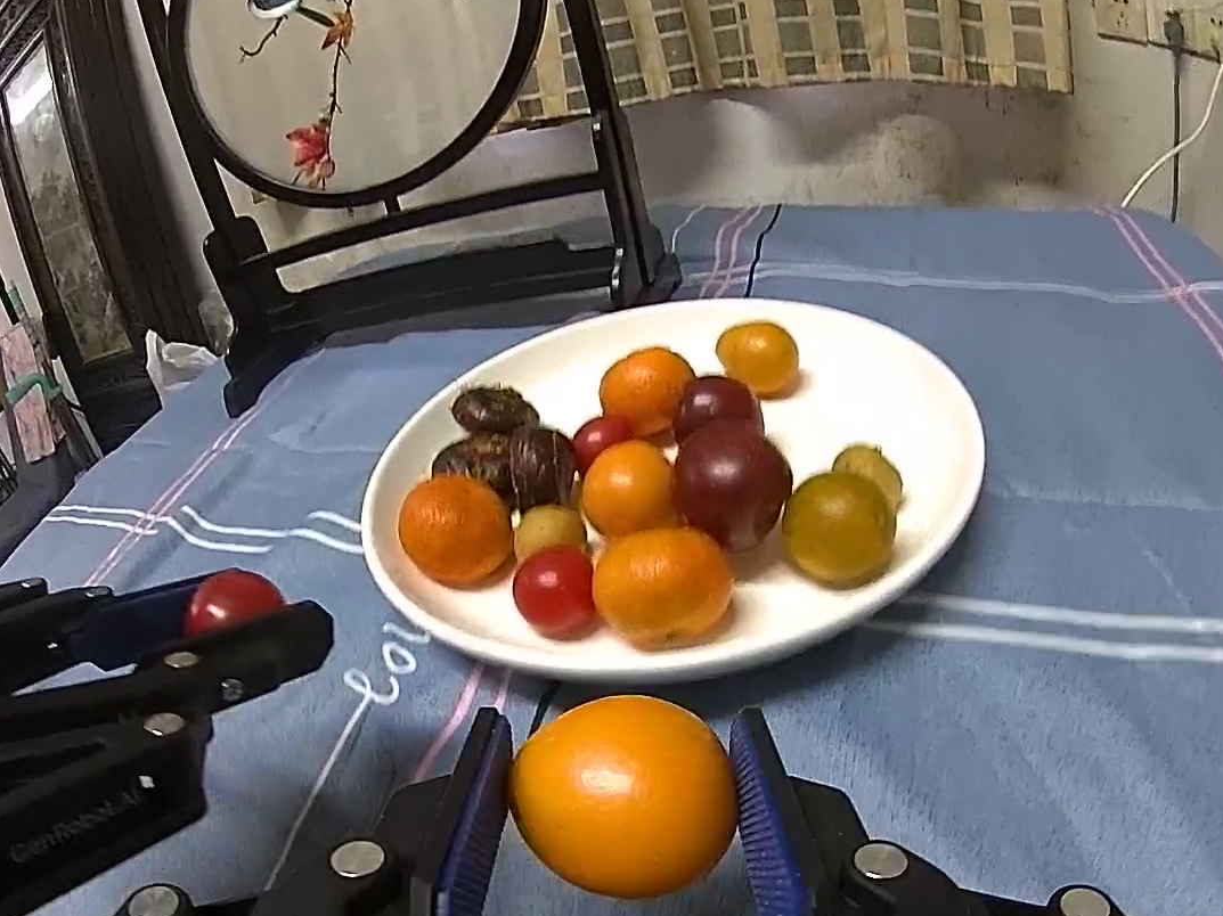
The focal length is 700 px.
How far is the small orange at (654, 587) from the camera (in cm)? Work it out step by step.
Real size ~ 4.3 cm
Edges: (593, 590), (731, 585)
Size in pixels = sqrt((731 - 593)**2 + (590 - 585)**2) = 138 px
Distance from the camera = focal length * real size / size in pixels = 700 * 4.3 / 138 = 21.8 cm
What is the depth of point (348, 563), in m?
0.312
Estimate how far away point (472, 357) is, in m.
0.470
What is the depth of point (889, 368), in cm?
30.3
